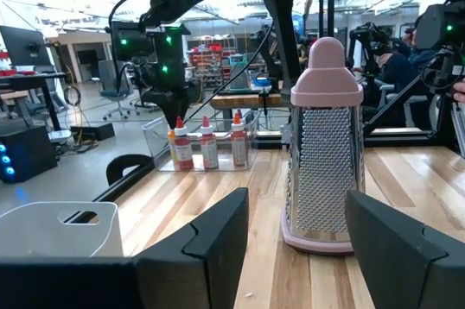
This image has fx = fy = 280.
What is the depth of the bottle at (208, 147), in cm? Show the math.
Physical span ≈ 12.1 cm
Opposite edges: (206, 115), (210, 168)
Span in the image = sqrt((210 - 206)^2 + (168 - 115)^2) = 53 px
Distance = focal length * physical span / span in the image = 280 * 12.1 / 53 = 63.9 cm
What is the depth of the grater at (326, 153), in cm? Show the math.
Physical span ≈ 25.2 cm
Opposite edges: (318, 252), (336, 39)
Span in the image = sqrt((336 - 318)^2 + (252 - 39)^2) = 214 px
Distance = focal length * physical span / span in the image = 280 * 25.2 / 214 = 33.0 cm
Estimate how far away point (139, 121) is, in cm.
432.1
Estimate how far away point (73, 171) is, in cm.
270.2
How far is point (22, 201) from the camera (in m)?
2.163
